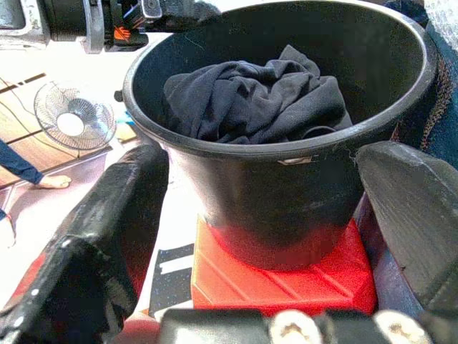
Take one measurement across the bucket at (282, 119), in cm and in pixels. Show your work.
Physical size ≈ 26.7 cm
Edges: (192, 183), (419, 25)
Size in pixels = √((419 − 192)² + (183 − 25)²) = 277 px
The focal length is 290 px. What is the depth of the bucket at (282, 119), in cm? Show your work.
Depth = focal length × physical size / size in pixels = 290 × 26.7 / 277 = 28.0 cm
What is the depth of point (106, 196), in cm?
6.4
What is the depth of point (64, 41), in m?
0.21
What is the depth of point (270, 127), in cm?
31.2
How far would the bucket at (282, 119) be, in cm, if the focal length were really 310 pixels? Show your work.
Depth = focal length × physical size / size in pixels = 310 × 26.7 / 277 = 29.9 cm
